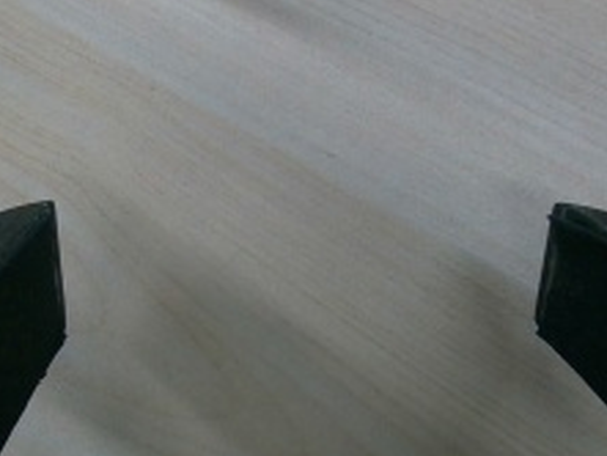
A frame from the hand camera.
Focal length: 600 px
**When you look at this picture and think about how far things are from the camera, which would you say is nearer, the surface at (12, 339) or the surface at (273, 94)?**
The surface at (12, 339).

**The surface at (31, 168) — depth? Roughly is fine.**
125 millimetres.

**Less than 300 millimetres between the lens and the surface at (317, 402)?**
Yes.

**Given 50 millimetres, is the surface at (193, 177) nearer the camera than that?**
No.

